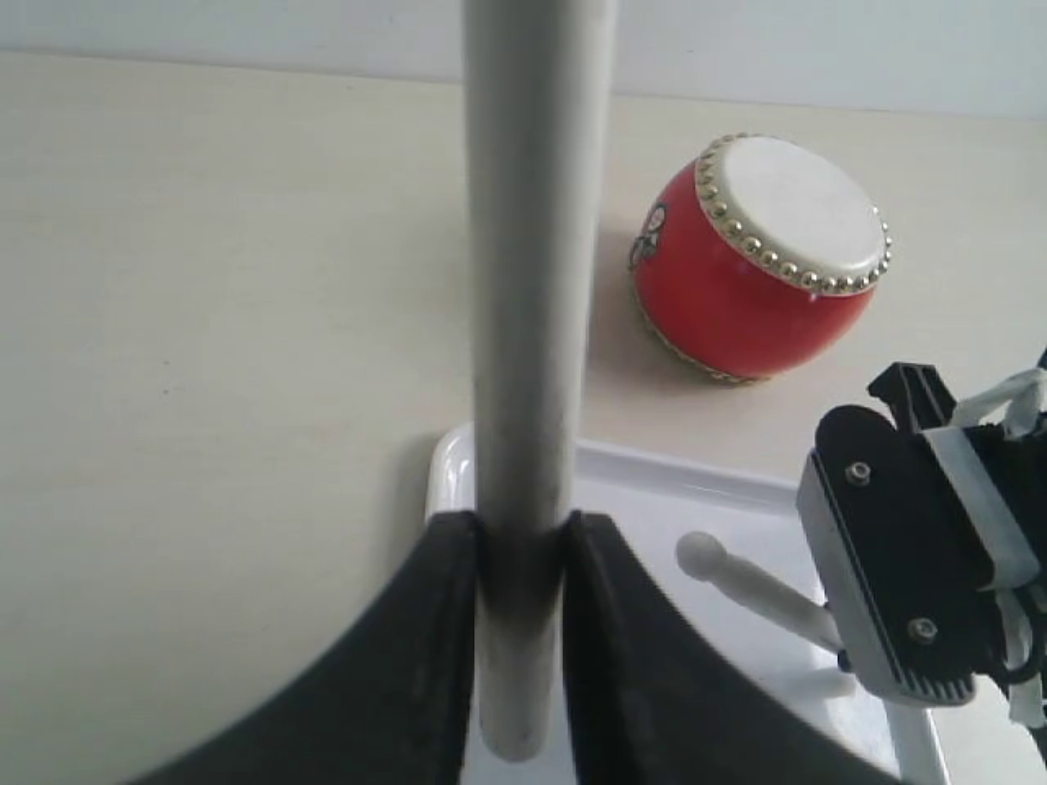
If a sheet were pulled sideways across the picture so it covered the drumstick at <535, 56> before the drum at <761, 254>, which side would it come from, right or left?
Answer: Left.
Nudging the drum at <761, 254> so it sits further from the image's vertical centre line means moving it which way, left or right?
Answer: Right.
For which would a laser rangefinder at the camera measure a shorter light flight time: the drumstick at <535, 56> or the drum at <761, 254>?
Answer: The drumstick.
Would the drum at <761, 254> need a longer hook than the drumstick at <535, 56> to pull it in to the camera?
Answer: Yes.
